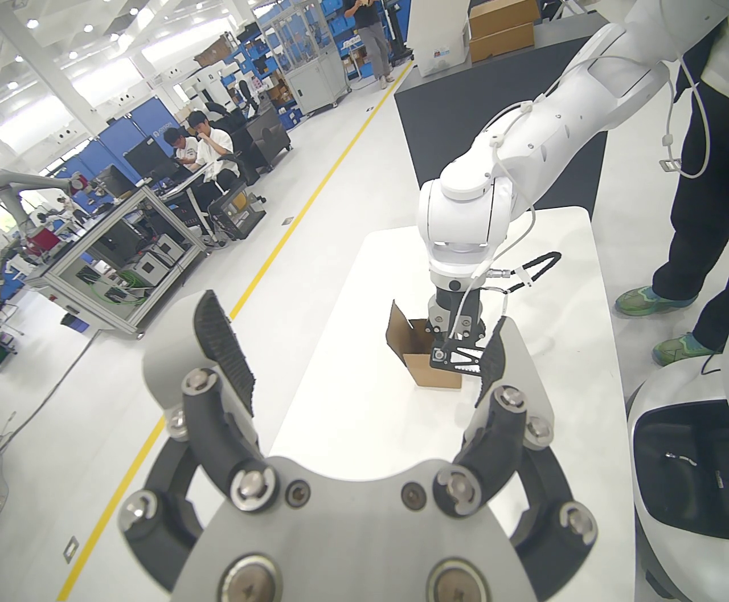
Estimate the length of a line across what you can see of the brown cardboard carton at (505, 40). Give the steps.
Physical size ≈ 20.5 cm
Edge pixels: (470, 51), (533, 33)
Apparent size = √((533 − 470)² + (51 − 33)²) = 66 px
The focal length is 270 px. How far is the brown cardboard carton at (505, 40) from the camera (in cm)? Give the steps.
Depth = focal length × physical size ÷ apparent size = 270 × 20.5 ÷ 66 = 83.9 cm
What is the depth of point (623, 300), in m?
1.044
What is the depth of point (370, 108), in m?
4.332
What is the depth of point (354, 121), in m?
4.185
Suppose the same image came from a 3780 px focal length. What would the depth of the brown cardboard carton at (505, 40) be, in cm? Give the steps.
Depth = focal length × physical size ÷ apparent size = 3780 × 20.5 ÷ 66 = 1174.1 cm
